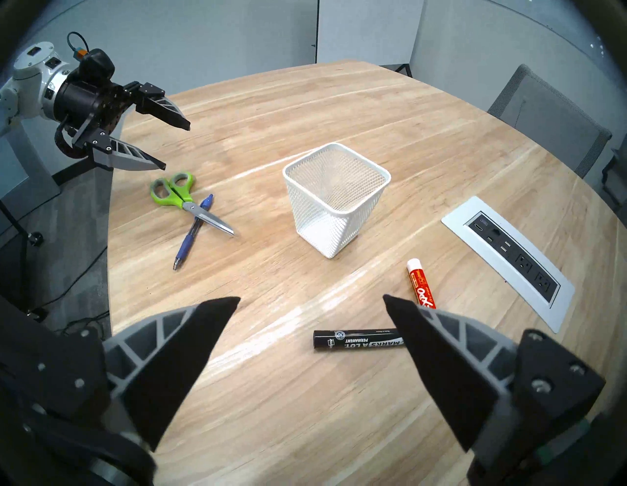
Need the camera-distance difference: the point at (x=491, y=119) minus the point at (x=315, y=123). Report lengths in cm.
10.8 cm
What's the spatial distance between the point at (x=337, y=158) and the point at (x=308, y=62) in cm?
222.1 cm
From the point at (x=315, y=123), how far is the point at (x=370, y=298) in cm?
43.4 cm
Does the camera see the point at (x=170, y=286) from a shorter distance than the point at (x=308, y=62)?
yes
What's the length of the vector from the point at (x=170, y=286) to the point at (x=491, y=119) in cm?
94.7 cm
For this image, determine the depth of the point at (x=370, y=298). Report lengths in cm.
29.3 cm
